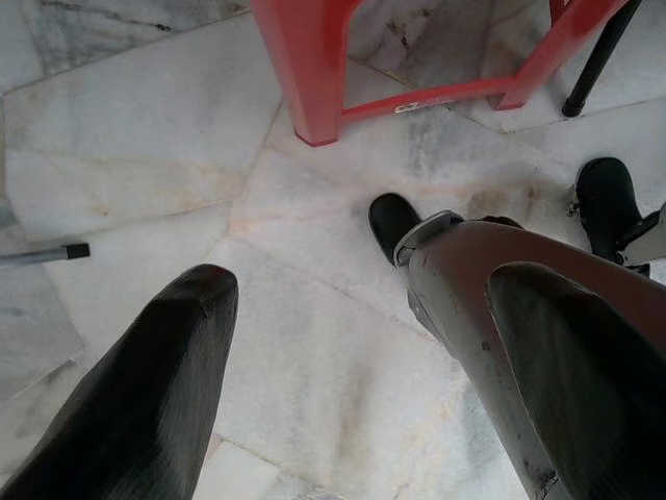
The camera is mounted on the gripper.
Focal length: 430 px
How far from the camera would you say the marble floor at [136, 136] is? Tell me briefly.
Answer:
The marble floor at [136, 136] sits 631 millimeters from the camera.
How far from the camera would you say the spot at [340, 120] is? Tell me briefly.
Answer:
The spot at [340, 120] sits 498 millimeters from the camera.
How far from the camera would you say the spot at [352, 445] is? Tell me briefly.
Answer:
The spot at [352, 445] sits 677 millimeters from the camera.
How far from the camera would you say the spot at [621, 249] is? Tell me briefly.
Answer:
The spot at [621, 249] sits 552 millimeters from the camera.
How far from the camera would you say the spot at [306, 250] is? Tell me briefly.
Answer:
The spot at [306, 250] sits 640 millimeters from the camera.
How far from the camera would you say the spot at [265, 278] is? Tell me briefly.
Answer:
The spot at [265, 278] sits 649 millimeters from the camera.
